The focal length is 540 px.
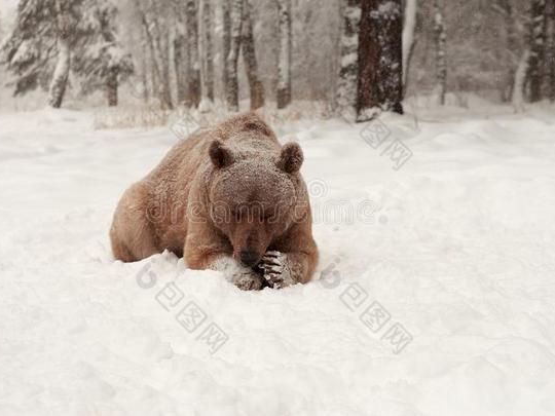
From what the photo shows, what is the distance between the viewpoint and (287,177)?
13.3ft

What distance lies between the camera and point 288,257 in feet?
13.4

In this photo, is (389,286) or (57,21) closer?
(389,286)

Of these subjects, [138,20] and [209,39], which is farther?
[138,20]

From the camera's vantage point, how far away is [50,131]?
1347cm

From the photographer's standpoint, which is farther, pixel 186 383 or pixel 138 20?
pixel 138 20

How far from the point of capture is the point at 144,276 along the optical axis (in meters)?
4.13

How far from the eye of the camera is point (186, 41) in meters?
20.7

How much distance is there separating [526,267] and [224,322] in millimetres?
2343

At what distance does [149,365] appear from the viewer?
2612mm

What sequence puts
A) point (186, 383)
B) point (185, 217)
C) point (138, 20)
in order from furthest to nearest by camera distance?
point (138, 20), point (185, 217), point (186, 383)

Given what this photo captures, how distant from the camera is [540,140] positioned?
8690 millimetres

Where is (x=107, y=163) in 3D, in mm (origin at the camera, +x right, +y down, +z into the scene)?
(-2872, -746, 9119)

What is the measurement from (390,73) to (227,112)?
276 inches

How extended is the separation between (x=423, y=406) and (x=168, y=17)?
27.0m

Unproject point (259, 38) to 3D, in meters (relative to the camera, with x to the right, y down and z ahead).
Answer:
(-1.12, -10.54, 33.73)

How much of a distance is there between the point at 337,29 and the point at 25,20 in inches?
656

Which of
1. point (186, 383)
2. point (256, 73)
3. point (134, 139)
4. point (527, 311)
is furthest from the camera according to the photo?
point (256, 73)

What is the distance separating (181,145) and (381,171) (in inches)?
112

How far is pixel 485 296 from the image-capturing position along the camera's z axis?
351cm

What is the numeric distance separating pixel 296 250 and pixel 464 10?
2713 cm

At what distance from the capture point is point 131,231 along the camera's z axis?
497 centimetres

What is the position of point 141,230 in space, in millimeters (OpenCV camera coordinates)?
(-1261, 209, 5004)
